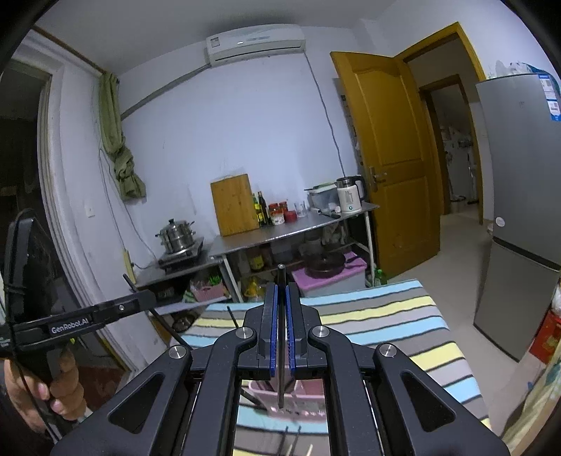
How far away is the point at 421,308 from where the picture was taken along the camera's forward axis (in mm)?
448

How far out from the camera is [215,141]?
1558mm

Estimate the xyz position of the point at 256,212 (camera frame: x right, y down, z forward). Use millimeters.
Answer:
(-177, -173, 1651)

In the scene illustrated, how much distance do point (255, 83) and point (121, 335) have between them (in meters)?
2.120

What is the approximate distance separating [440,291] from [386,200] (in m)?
0.859

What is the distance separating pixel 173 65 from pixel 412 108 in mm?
2112

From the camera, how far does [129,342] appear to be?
1031 mm

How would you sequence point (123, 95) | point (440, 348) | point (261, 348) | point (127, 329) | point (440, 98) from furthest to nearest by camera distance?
1. point (440, 98)
2. point (123, 95)
3. point (127, 329)
4. point (440, 348)
5. point (261, 348)

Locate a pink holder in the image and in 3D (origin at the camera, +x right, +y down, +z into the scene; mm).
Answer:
[306,404], at (42, 256, 249)

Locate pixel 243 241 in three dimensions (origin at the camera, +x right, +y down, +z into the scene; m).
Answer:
(-0.233, 0.043, 1.399)

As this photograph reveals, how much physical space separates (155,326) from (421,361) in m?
1.670

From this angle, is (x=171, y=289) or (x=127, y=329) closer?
(x=127, y=329)

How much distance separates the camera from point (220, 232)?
169.8cm

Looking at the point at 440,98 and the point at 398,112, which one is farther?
the point at 440,98

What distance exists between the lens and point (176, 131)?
4.850ft

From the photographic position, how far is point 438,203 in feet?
5.348

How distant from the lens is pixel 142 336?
1184mm

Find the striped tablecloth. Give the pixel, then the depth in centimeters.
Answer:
(386,315), 48.0 centimeters

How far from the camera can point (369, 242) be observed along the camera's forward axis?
146.6 centimetres
